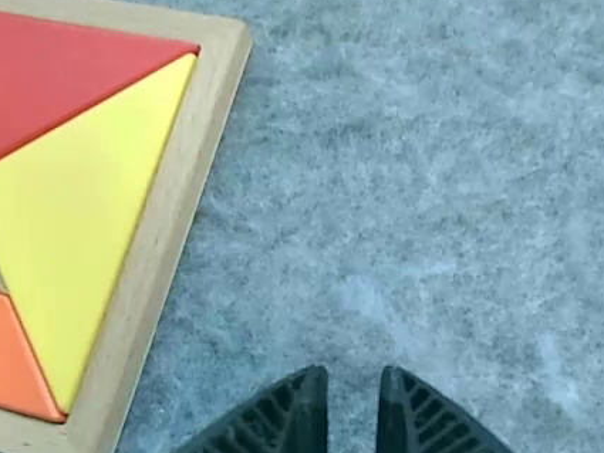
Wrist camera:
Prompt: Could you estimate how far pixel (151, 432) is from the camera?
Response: Estimated at 15.4 centimetres.

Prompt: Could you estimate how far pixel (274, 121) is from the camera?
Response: Estimated at 17.6 centimetres.

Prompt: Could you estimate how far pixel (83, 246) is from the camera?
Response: Estimated at 16.3 centimetres.

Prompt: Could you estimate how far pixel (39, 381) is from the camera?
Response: Estimated at 15.3 centimetres.

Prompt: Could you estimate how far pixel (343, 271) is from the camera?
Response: Estimated at 15.8 centimetres.

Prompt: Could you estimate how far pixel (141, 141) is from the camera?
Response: Estimated at 17.1 centimetres.

